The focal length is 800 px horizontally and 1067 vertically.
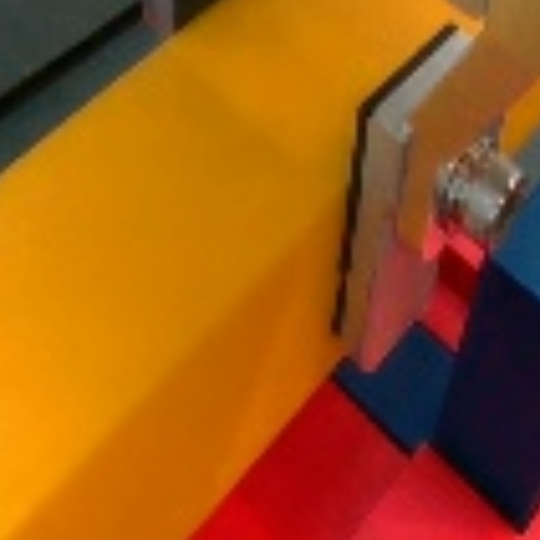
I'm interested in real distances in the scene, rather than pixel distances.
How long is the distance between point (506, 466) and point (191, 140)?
0.118 m

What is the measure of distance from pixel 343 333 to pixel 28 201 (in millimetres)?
52

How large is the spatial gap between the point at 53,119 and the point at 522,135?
0.791 feet

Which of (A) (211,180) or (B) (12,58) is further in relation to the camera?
(B) (12,58)

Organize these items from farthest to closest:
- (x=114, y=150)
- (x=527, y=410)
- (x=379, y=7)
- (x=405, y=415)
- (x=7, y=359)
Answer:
(x=405, y=415) → (x=527, y=410) → (x=379, y=7) → (x=114, y=150) → (x=7, y=359)

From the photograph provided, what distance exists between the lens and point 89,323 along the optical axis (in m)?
0.102

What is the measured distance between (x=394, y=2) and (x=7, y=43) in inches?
10.18

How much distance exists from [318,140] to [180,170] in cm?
2.1

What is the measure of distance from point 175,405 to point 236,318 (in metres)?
0.012

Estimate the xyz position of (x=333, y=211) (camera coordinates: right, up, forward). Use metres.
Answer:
(0.009, 0.006, 0.117)

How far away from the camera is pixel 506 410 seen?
19.2cm

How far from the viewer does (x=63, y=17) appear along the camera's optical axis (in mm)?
372

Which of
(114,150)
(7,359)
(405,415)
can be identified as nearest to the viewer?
(7,359)

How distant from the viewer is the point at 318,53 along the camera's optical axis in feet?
0.435

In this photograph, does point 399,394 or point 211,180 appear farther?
point 399,394

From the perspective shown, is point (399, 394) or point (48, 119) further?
point (48, 119)

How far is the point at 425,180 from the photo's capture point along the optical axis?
0.361 ft

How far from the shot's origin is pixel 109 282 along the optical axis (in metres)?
0.105

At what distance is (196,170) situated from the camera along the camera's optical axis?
11.7 centimetres

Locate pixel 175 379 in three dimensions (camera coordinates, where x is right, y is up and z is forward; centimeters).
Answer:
(-1.2, -1.0, 10.0)

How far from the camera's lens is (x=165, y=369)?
0.099 metres

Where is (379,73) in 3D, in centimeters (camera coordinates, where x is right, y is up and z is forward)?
(1.7, 2.3, 13.1)

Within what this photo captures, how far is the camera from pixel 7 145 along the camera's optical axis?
35.1cm
